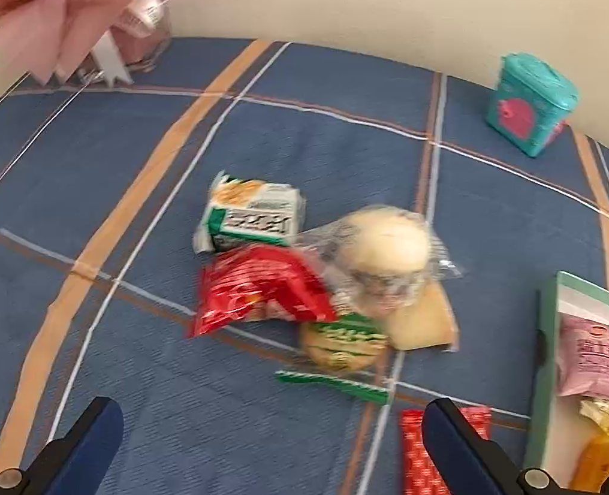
the point at column 395, row 34 further than 60 cm from cam
(yes/no)
No.
Can you tell me whether the wrapped white bun at column 385, row 244 or the green-and-white packet at column 253, row 216 is closer to the camera? Reply in plain English.
The wrapped white bun is closer.
Camera distance of the thin green stick at column 331, row 384? Reply in plain English.
Somewhere near 19.3 cm.
Which has more distance from the camera: the red pouch at column 260, row 293 or the bare cloth at column 91, row 184? Reply in plain English.
The bare cloth, it's more distant.
Estimate the distance between the camera and the point at column 444, row 410. Reply in plain English.
Approximately 9.4 cm.
What's the depth to the round cookie at column 344, row 344? Reply in plain English.
Estimated at 20.0 cm.
I wonder if the point at column 69, row 35 is further away from the camera than the point at column 130, row 373. (yes/no)
Yes.
